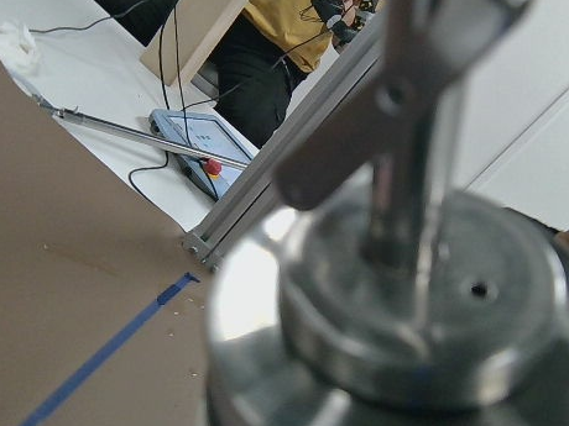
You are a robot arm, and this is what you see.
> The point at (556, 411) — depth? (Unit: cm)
11.4
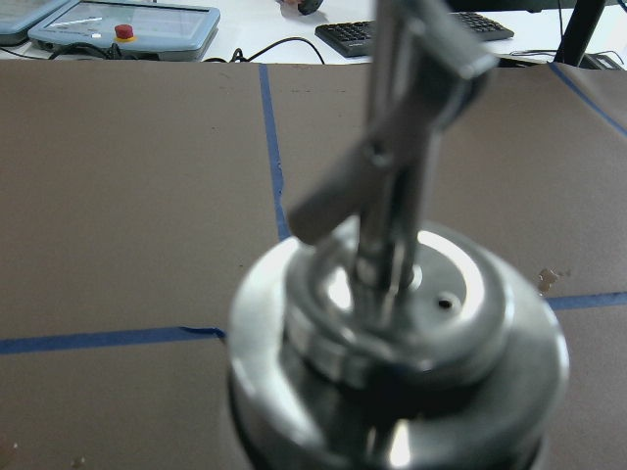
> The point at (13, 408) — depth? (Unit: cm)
22.7
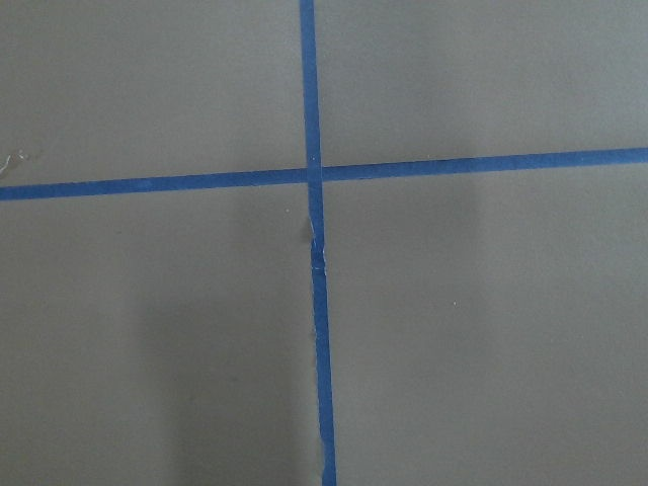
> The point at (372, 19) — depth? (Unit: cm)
32.8
